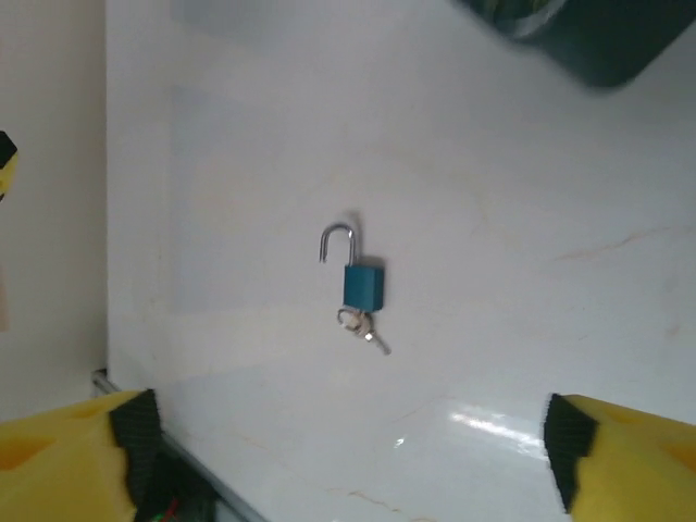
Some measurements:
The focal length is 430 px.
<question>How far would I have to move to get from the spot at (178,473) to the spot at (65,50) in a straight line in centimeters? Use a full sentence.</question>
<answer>Measured in 3D, the distance from the spot at (178,473) to the spot at (65,50) is 62.3 cm.</answer>
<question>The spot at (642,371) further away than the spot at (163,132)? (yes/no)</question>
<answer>no</answer>
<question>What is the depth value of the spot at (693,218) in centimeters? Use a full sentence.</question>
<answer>Relative to the camera, the spot at (693,218) sits at a depth of 14.2 cm.</answer>
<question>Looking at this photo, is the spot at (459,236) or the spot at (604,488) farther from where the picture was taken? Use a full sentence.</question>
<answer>Depth comparison of the spot at (459,236) and the spot at (604,488): the farther is the spot at (459,236).</answer>
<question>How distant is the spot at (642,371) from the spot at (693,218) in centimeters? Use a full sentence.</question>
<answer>Taking depth into account, the spot at (693,218) and the spot at (642,371) are 5.6 cm apart.</answer>
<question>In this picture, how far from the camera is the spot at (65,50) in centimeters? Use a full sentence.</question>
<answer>Measured from the camera, the spot at (65,50) is 63.5 cm away.</answer>
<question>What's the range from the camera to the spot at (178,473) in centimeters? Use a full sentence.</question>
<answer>The spot at (178,473) has a depth from the camera of 43.7 cm.</answer>
